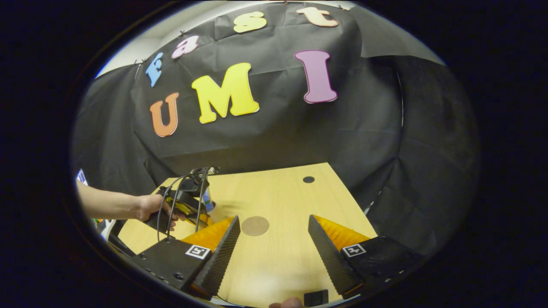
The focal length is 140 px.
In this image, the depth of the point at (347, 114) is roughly 0.60 meters.
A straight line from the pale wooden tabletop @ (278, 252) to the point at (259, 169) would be 0.55 meters long.
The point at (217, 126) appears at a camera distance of 0.69 meters.
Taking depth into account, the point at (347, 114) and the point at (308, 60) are 0.37 meters apart.
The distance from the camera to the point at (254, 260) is 0.28 meters.
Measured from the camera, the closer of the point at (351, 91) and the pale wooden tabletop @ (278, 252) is the pale wooden tabletop @ (278, 252).
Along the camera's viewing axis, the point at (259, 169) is 0.79 meters out.
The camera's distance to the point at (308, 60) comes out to 0.48 meters.
